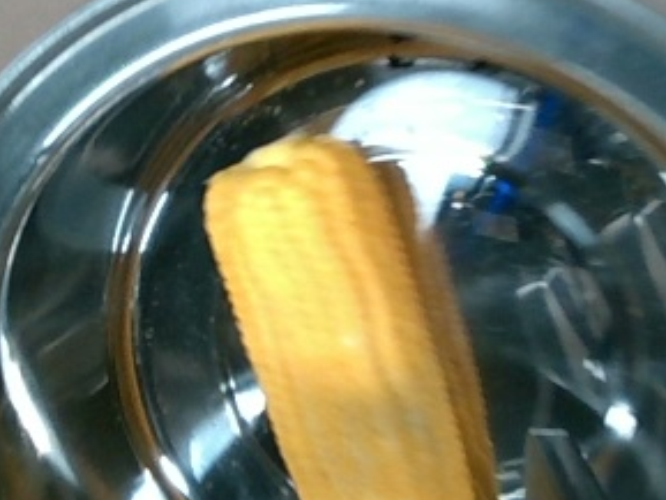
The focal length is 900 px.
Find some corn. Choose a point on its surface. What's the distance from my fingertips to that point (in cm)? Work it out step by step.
Where the fingertips would meet: pixel (272, 452), depth ≈ 16.4 cm
Corn: pixel (351, 402), depth ≈ 19.7 cm
Ahead = object depth − fingertip depth = 19.7 − 16.4 = 3.3 cm
Right of the fingertips ≈ 1.5 cm
Down from the fingertips ≈ 0.1 cm
Straight-line distance = √(ahead² + right² + down²) = √(3.3² + 1.5² + 0.1²) = 3.6 cm
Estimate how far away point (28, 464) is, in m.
0.23
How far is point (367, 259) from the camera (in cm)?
19.3
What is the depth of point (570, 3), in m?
0.17
